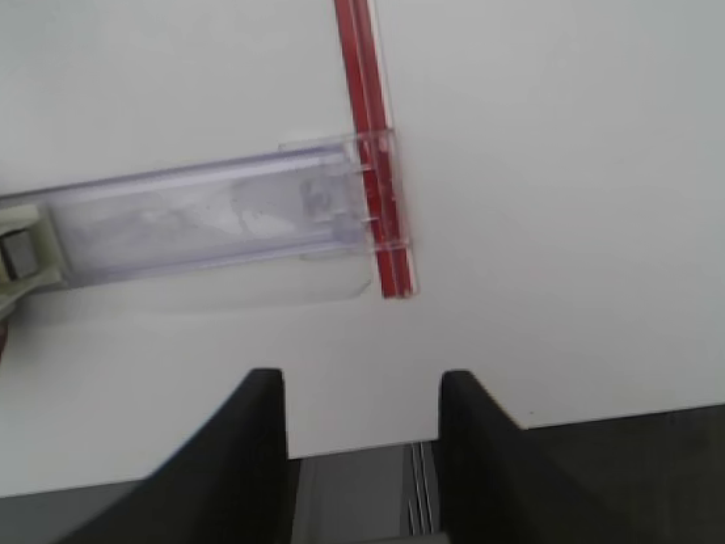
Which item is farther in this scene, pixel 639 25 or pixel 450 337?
pixel 450 337

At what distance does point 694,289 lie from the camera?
21.4cm

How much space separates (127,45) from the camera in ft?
0.63

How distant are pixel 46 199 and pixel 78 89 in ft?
0.12

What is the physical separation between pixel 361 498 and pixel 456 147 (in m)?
0.50

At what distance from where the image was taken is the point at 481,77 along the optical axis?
19.4cm

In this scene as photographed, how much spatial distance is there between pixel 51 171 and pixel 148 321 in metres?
0.06

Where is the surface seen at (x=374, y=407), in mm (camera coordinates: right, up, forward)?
(4, -48, 231)

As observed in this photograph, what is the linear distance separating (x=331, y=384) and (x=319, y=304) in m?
0.03

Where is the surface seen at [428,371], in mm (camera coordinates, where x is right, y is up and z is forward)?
(23, -35, 226)

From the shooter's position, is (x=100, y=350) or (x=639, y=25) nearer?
(x=639, y=25)

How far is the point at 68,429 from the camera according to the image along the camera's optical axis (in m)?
0.24

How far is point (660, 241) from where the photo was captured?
209 millimetres

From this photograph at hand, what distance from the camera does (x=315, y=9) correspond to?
0.19m

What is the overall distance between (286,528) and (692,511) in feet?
2.74

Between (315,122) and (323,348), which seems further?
(323,348)

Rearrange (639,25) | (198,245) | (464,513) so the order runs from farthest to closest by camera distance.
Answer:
(198,245) → (639,25) → (464,513)

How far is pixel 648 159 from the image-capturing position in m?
0.20

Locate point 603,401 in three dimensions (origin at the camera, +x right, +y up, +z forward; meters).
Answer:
(0.085, -0.045, 0.228)

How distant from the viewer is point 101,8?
7.49 inches

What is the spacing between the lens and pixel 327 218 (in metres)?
0.21

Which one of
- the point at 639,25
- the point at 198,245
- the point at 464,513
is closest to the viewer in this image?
the point at 464,513

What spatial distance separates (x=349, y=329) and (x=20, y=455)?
131 millimetres
